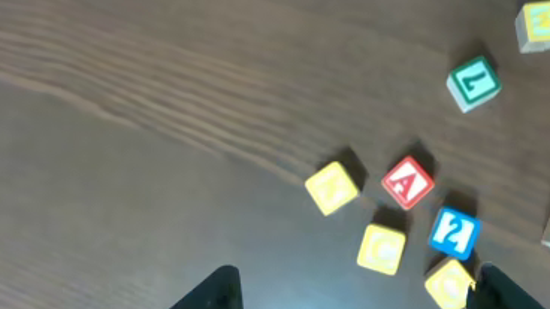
Input: Can you tell how far the surface at (168, 52) is from the camera, in mm? Leave out the unit.
Output: 447
Input: Would you say the surface at (481, 91) sits under 600 mm away from the camera? True or false?
Output: true
Input: How much distance lies between the surface at (314, 24) and the surface at (481, 91), point to point, in mm? Leave out the unit.
Output: 154
Input: Is the surface at (380, 261) or is the surface at (132, 76) the farther one from the camera?
Output: surface at (132, 76)
Input: How far is the surface at (507, 266) from where the picture was taken, in mm? Leave out the unit.
Output: 356
